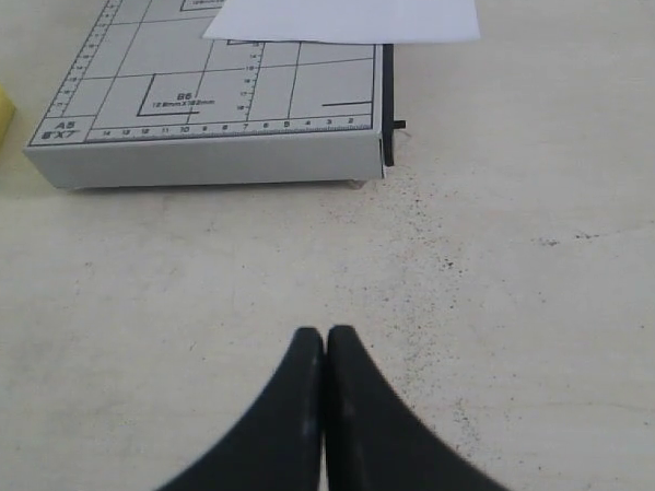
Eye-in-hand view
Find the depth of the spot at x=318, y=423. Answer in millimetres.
87 millimetres
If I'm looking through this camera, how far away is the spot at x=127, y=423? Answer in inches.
8.6 inches
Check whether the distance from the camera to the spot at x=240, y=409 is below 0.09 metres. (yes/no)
no
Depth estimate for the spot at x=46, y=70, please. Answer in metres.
0.374 metres
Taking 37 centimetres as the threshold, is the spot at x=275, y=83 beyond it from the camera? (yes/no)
no
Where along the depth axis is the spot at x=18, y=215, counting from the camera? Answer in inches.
11.7 inches
